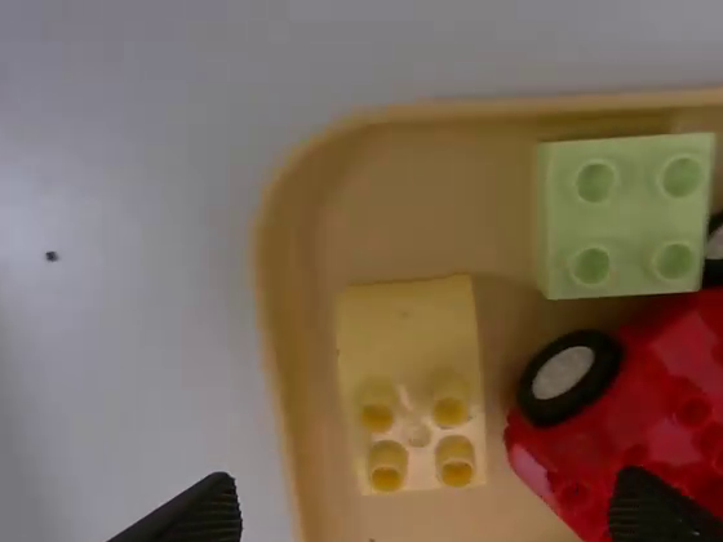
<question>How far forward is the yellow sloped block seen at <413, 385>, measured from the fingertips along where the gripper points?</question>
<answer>2.3 centimeters</answer>
